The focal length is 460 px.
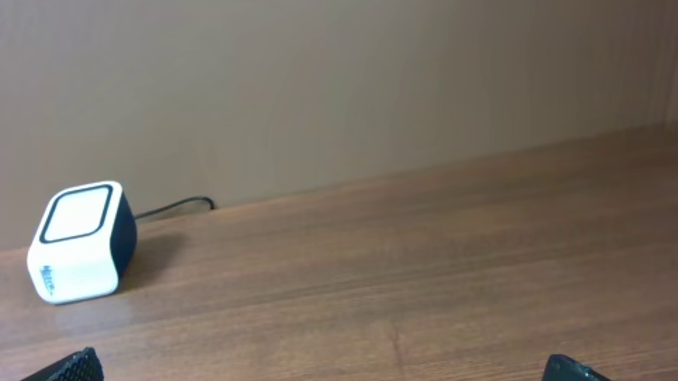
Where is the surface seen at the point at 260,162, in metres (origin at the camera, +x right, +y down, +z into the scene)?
(-0.106, -0.038, 0.618)

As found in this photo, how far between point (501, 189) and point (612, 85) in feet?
0.780

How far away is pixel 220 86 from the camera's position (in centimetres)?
57.1

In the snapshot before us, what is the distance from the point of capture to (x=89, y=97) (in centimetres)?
55.7

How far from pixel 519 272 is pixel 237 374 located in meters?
0.257

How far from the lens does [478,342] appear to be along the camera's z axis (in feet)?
1.112

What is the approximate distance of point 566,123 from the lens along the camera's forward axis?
64.8 centimetres

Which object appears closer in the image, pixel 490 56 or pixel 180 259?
pixel 180 259

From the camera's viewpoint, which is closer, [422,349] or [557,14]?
[422,349]

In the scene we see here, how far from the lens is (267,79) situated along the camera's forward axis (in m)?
0.575

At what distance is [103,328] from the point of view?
42.3 centimetres

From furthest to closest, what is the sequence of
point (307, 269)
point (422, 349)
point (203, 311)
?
point (307, 269), point (203, 311), point (422, 349)

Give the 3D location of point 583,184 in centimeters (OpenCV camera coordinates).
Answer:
(28.1, -0.6, 53.7)

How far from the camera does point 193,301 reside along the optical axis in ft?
1.449

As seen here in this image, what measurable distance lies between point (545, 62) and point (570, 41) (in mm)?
39

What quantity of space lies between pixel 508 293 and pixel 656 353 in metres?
0.107

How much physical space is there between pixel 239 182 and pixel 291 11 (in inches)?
9.05

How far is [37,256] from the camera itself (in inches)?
17.92

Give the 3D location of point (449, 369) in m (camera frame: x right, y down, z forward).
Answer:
(0.078, 0.126, 0.319)

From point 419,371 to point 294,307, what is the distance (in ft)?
0.440

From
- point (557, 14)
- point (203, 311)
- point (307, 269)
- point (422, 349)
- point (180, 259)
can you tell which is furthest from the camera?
point (557, 14)

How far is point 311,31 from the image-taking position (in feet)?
1.833

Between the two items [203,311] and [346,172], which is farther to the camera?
[346,172]
